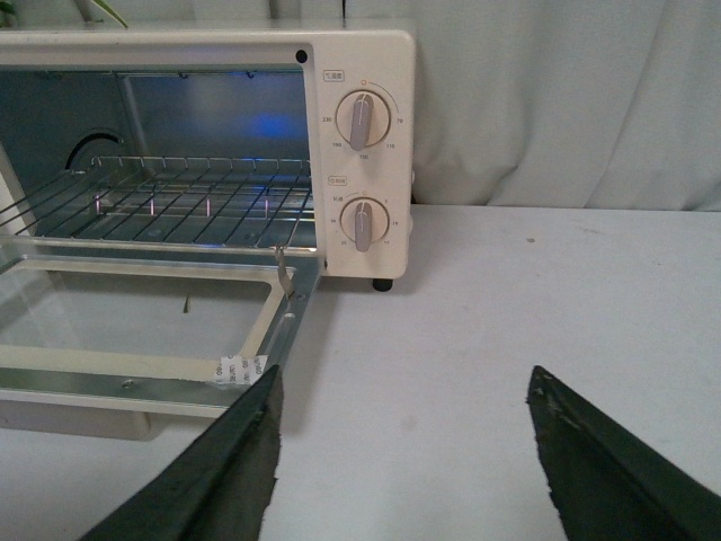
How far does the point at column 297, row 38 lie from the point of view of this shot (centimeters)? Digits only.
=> 27.3
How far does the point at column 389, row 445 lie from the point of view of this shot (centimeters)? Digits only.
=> 25.5
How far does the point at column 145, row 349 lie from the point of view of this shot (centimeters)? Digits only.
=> 32.0
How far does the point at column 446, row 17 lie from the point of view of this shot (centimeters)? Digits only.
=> 42.8
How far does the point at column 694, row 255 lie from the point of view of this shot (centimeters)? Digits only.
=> 43.2
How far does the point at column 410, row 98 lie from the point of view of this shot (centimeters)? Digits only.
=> 27.9
